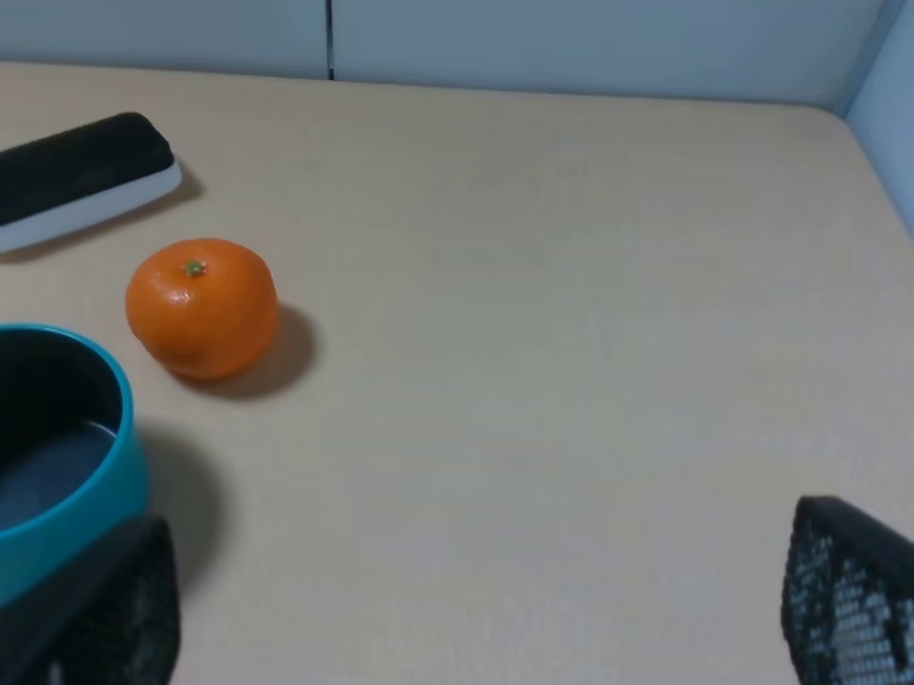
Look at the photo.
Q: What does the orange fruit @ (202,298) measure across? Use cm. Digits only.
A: 7.4
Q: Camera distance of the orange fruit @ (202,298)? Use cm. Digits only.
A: 43.3
